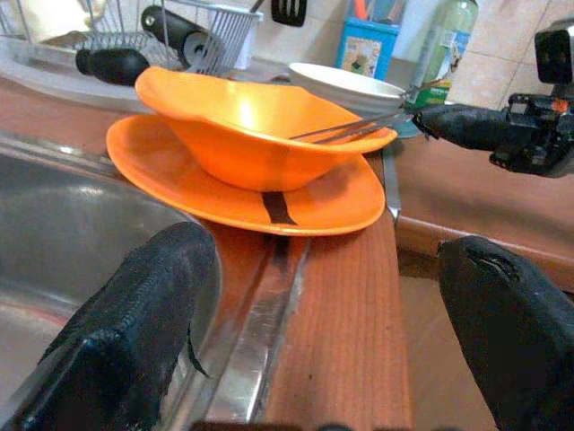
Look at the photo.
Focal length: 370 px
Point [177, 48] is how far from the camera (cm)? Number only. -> 51.8
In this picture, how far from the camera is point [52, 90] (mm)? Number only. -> 379
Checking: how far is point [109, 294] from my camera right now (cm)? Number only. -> 6.4
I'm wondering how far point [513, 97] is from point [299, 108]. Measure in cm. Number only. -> 17.8
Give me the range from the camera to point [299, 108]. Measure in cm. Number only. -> 33.9
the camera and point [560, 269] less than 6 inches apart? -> no
